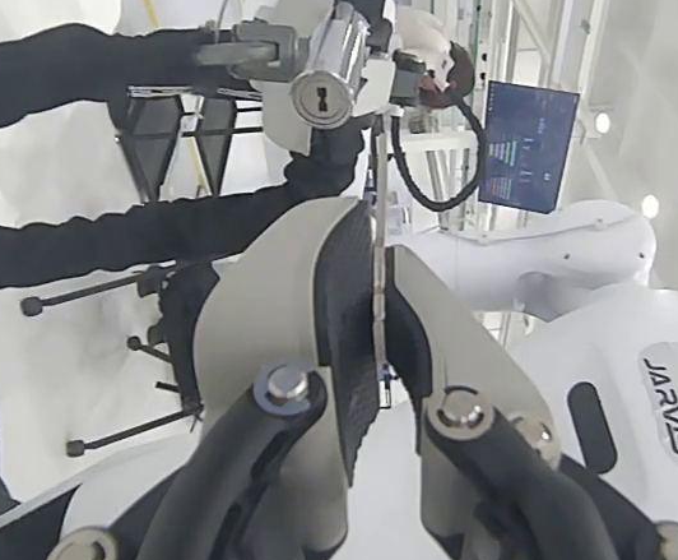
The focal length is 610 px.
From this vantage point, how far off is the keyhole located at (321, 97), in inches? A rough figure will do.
The depth is 6 in.
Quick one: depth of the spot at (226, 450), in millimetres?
The depth is 88 mm.
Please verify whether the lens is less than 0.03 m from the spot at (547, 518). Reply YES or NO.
NO.
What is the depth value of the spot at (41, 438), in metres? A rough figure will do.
Looks like 1.87 m.
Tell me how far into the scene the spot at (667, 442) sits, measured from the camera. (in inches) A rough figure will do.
It's 15 in away.
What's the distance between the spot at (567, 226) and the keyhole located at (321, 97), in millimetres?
Looks like 492 mm.
